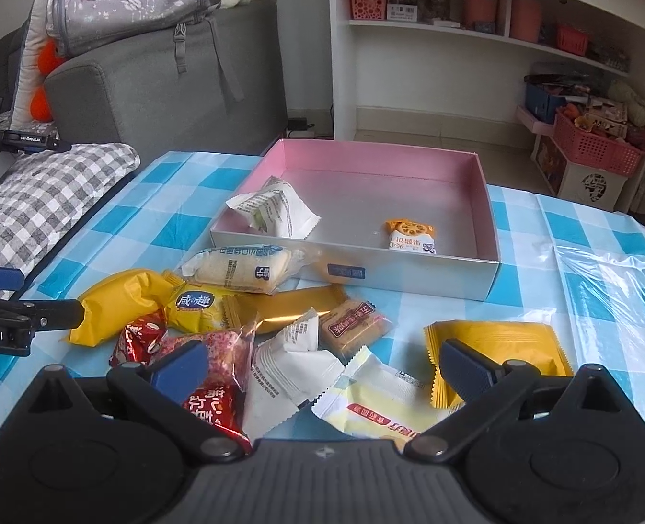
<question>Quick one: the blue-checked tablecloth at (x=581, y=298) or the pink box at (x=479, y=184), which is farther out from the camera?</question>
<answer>The pink box</answer>
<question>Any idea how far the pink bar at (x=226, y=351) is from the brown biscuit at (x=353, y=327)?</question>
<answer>0.091 meters</answer>
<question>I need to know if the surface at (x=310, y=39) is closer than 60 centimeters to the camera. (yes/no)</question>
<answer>No</answer>
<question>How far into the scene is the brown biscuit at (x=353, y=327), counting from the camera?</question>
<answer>0.253 meters</answer>
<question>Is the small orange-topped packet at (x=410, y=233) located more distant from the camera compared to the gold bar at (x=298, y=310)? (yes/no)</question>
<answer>Yes</answer>
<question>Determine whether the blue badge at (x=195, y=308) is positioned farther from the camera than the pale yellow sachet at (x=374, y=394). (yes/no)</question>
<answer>Yes</answer>
